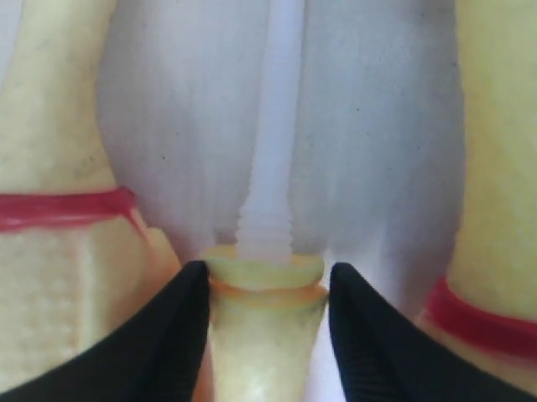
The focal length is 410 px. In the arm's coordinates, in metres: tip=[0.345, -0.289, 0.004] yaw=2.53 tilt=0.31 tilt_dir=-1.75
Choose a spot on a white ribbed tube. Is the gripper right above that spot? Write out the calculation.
White ribbed tube: at (263, 234)
Going straight down, the gripper lands at: (273, 292)
Offset right in the image ≈ -0.004 m
Offset up in the image ≈ 0.014 m
Image right, in the arm's axes = (cos(yaw), sin(yaw)) = (cos(2.53), sin(2.53)) = (-0.819, 0.574)
Image up, in the arm's axes = (-sin(yaw), cos(yaw)) = (-0.574, -0.819)
Move = offset right × image right + offset up × image up = -0.004 × (-0.819, 0.574) + 0.014 × (-0.574, -0.819) = (-0.005, -0.014) m
Goal = tip + move = (0.345, -0.289) + (-0.005, -0.014) = (0.340, -0.303) m
Distance to move = √((-0.005)² + (-0.014)²) = 0.015 m
Lined up (within 0.02 m)? 0.015 < 0.02, so yes
